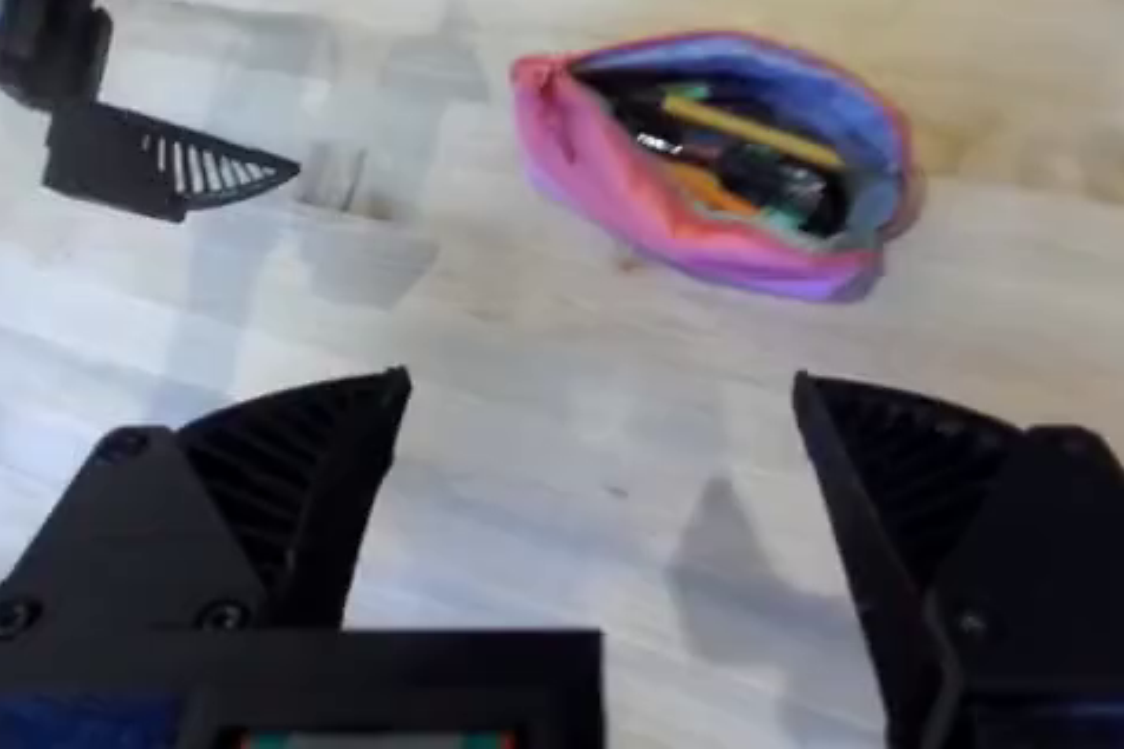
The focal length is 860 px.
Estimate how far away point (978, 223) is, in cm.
45.4
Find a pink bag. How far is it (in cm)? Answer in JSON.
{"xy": [593, 168], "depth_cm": 46.1}
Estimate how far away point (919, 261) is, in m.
0.457
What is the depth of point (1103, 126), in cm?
44.9
